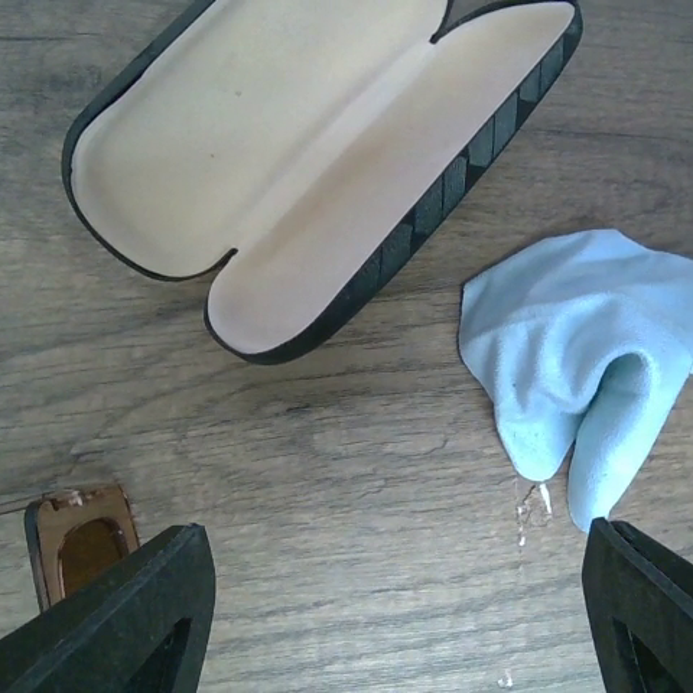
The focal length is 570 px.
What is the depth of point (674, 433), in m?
0.214
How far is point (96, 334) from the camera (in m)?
0.192
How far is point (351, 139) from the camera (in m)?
0.201
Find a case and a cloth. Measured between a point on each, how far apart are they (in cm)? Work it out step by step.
Case: at (285, 145), depth ≈ 19.9 cm
Cloth: at (586, 331), depth ≈ 17.1 cm
Offset across the image ≈ 11.8 cm
Depth offset = 19.9 - 17.1 = 2.8 cm
Straight-line distance = √(offset across the image² + depth offset²) = √(11.8² + 2.8²) = 12.1 cm
